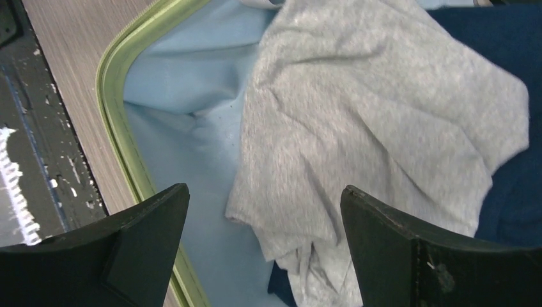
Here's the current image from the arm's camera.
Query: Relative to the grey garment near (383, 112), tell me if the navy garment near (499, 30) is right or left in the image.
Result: right
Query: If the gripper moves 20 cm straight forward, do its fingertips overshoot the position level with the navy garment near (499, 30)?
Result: yes
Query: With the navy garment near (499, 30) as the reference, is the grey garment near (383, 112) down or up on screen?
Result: down
